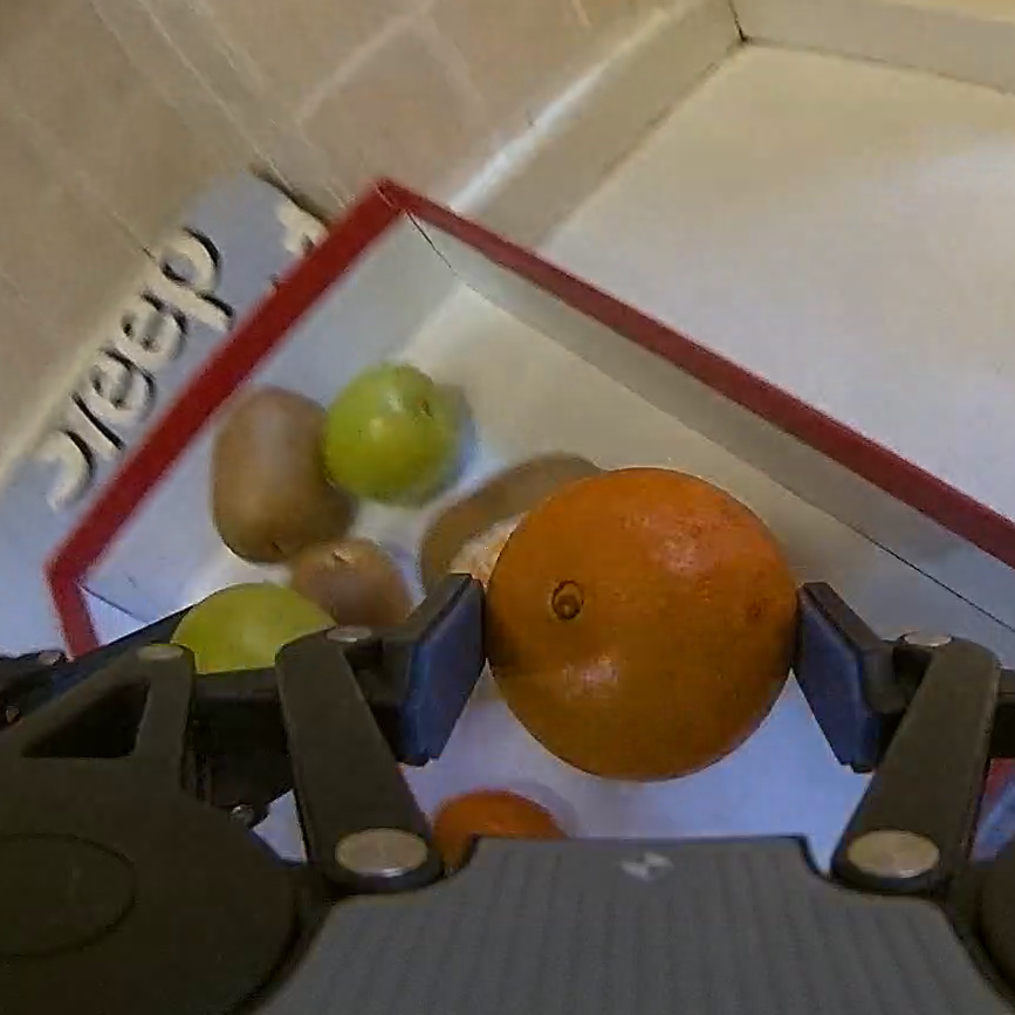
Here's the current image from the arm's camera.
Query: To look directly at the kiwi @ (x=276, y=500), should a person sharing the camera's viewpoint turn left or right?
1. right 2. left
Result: 2
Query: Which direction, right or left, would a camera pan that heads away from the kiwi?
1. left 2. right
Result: 2
